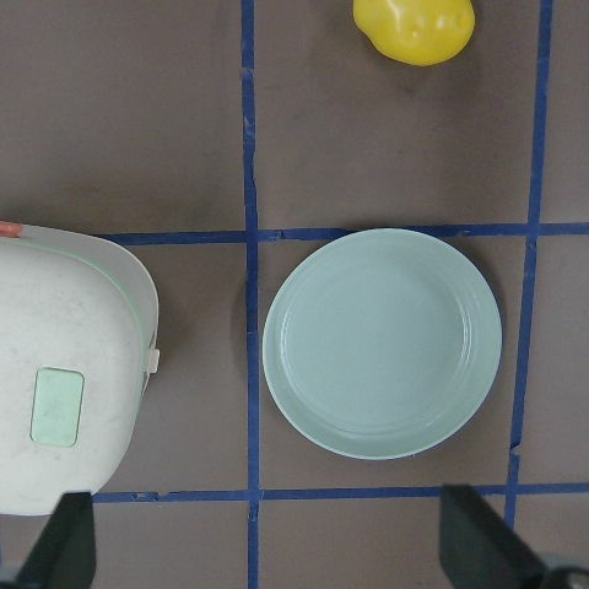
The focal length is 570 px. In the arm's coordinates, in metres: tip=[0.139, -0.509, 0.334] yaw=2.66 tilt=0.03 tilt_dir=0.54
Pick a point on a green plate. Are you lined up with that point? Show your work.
Green plate: at (383, 336)
Spot straight below the gripper: (243, 314)
Error right in the picture ≈ 0.120 m
Error up in the picture ≈ -0.020 m
Picture right, in the arm's axes = (cos(yaw), sin(yaw)) = (cos(2.66), sin(2.66)) = (-0.886, 0.463)
Picture up, in the arm's axes = (-sin(yaw), cos(yaw)) = (-0.463, -0.886)
Move = error right × picture right + error up × picture up = 0.120 × (-0.886, 0.463) + (-0.020) × (-0.463, -0.886) = (-0.097, 0.073) m
Target = tip + move = (0.139, -0.509) + (-0.097, 0.073) = (0.042, -0.436) m
Length of the move = √((-0.097)² + 0.073²) = 0.121 m
Lined up (within 0.02 m)? 0.121 ≥ 0.02, so no
